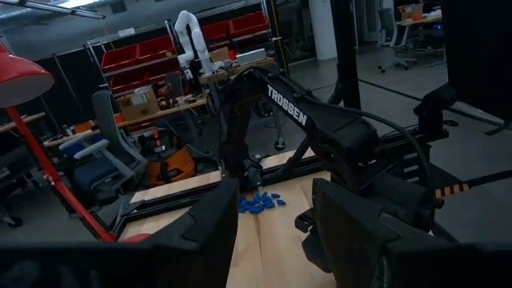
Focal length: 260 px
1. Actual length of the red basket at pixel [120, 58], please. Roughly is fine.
Measured along its longest side, the red basket at pixel [120, 58] is about 0.6 m.
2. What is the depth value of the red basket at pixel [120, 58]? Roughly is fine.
Seen from the camera, the red basket at pixel [120, 58] lies at a depth of 4.0 m.
